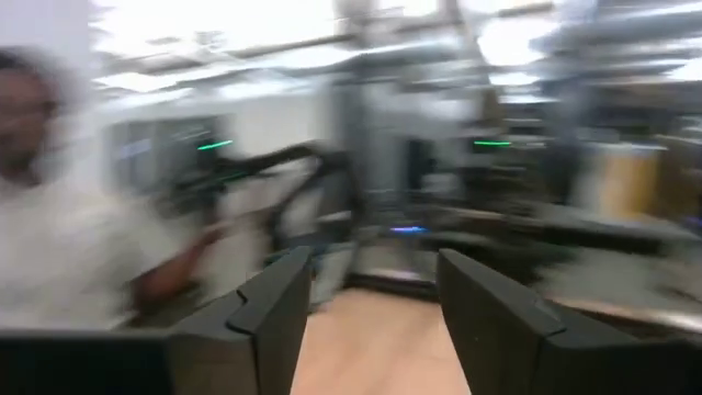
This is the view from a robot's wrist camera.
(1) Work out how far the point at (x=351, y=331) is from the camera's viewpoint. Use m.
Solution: 0.617
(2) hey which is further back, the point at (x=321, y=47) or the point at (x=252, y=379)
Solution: point at (x=321, y=47)
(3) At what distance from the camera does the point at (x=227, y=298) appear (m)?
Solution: 0.070
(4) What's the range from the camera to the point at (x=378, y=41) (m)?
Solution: 2.952
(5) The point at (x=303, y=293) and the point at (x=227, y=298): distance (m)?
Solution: 0.026
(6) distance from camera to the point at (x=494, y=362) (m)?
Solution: 0.074
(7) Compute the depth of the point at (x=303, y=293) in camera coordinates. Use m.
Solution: 0.092
